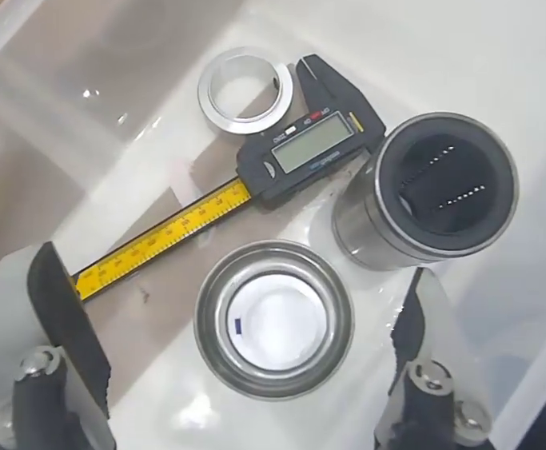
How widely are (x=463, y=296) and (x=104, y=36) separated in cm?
20.1

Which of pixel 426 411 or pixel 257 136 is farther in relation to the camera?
pixel 257 136

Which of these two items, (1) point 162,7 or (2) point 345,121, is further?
(2) point 345,121

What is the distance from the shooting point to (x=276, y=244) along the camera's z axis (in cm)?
19.8

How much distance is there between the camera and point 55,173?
167mm

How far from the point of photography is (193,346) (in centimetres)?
18.7

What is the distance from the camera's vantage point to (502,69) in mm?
197

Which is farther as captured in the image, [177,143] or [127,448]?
[177,143]

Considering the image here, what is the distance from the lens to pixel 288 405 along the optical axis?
0.18m

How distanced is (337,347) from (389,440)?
4.55 inches

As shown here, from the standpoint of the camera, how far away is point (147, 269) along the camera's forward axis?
0.637ft

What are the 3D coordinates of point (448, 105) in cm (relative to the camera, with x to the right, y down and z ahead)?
(9.5, -6.5, 22.0)

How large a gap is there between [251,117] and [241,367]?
125mm

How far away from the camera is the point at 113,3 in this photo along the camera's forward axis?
0.14 meters

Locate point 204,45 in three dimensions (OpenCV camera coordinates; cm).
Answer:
(-3.8, -10.0, 21.5)

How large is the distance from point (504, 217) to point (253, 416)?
139 millimetres

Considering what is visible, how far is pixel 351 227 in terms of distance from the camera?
0.17 meters
